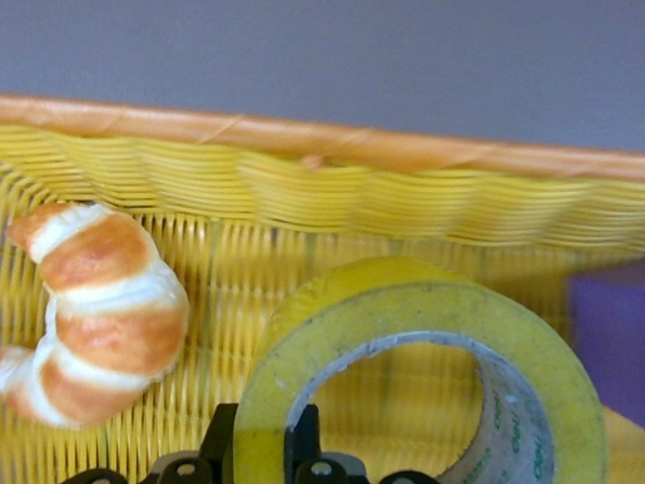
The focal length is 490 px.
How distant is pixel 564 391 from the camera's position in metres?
0.137

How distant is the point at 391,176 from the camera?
19.3 cm

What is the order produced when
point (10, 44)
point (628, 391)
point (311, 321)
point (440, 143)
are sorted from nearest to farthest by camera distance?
1. point (311, 321)
2. point (440, 143)
3. point (628, 391)
4. point (10, 44)

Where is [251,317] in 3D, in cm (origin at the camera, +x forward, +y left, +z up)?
(24.0, 3.6, -3.8)

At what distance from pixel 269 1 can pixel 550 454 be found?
8.65 inches

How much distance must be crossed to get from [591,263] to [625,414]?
0.072 meters

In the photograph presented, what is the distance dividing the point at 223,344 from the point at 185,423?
4.6 cm

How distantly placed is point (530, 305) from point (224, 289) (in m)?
0.153

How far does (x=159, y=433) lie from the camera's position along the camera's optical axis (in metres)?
0.238

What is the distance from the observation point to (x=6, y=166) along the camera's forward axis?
0.662 feet

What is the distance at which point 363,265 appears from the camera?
0.169 meters

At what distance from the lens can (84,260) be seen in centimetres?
18.8

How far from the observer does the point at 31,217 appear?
0.659 ft

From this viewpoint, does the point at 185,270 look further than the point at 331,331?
Yes

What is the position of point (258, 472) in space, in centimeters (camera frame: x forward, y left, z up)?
(13.4, 1.8, -6.6)

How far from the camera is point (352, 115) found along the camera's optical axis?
0.789 feet

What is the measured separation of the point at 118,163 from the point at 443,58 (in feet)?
0.523

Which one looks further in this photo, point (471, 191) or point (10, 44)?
point (10, 44)

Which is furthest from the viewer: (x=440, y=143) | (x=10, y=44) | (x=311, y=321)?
(x=10, y=44)

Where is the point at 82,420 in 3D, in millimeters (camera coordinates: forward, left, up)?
(197, 103, -76)

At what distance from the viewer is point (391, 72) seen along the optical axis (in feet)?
0.789

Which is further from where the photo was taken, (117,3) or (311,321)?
(117,3)

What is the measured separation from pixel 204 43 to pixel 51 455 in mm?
220
